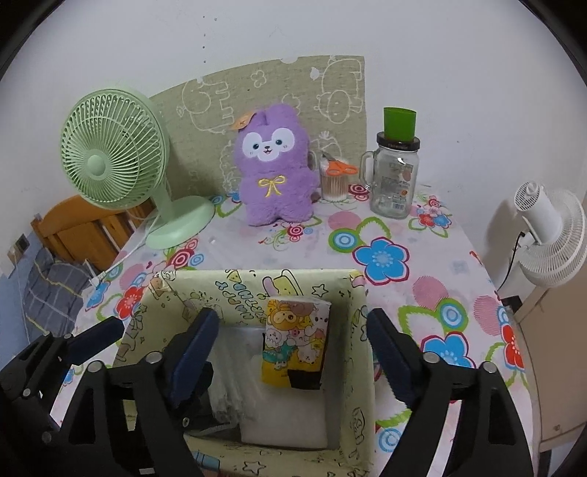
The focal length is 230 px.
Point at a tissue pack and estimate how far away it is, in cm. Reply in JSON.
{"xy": [294, 344], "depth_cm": 16.3}
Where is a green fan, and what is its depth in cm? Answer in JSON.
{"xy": [114, 161], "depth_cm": 23.1}
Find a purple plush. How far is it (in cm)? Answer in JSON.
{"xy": [275, 165], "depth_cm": 34.8}
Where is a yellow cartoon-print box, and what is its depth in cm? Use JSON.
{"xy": [257, 290], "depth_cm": 19.4}
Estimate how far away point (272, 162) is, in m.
0.35
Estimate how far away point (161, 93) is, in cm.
34.0
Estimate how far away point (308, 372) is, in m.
0.16
